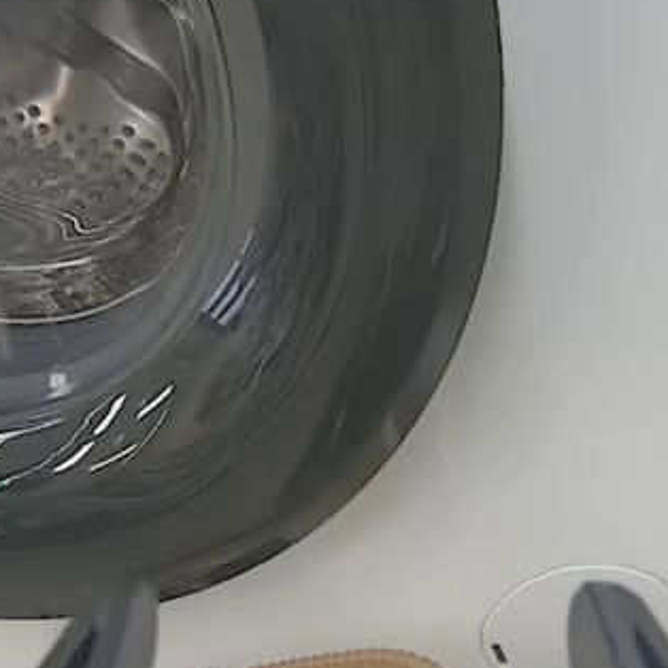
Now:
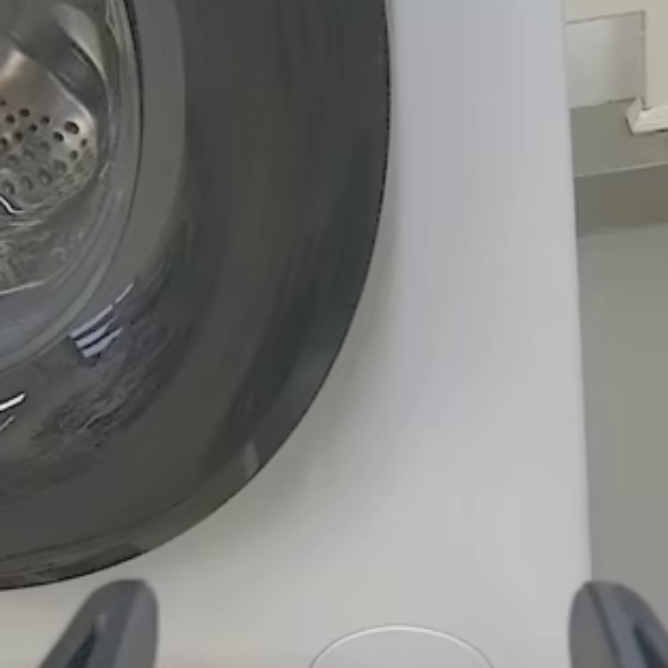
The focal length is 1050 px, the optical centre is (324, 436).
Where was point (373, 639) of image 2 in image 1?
[547, 584]
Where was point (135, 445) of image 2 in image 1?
[277, 430]
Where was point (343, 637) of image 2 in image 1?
[515, 587]
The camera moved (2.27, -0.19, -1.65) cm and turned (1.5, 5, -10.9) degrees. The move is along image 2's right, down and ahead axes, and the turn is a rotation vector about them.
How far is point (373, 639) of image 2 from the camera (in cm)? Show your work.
Same point in image 1: (547, 584)
Lens distortion: small
Corrected for the turn = (547, 584) rotated by (-1.5, -5, 10.9) degrees = (420, 640)
Parallax in x = 420 - 373 = 47 px
Pixels from centre = 420 - 324 = 96 px
Depth = (focal length * move right - pixels from centre * move ahead) / parallax = (1050 * 2.27 - 96 * (-1.65)) / 47 = (2383.5 - (-158.4)) / 47 = 2541.9 / 47 = 54.1 cm
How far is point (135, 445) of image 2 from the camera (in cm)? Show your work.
Same point in image 1: (277, 430)
Lens distortion: small
Corrected for the turn = (277, 430) rotated by (-1.5, -5, 10.9) degrees = (185, 440)
Parallax in x = 185 - 135 = 50 px
Pixels from centre = 185 - 324 = -139 px
Depth = (focal length * move right - pixels from centre * move ahead) / parallax = (1050 * 2.27 - (-139) * (-1.65)) / 50 = (2383.5 - 229.35) / 50 = 2154.15 / 50 = 43.1 cm
